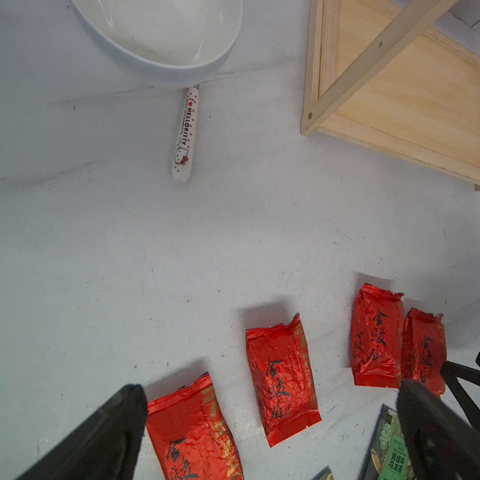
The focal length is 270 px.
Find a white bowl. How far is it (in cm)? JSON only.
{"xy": [169, 39], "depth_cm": 24.4}
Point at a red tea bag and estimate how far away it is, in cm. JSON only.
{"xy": [276, 345], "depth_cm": 23.7}
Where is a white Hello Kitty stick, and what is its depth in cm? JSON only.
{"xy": [185, 144], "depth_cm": 23.5}
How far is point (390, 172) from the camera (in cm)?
33.7
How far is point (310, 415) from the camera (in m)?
0.249
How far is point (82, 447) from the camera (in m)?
0.066
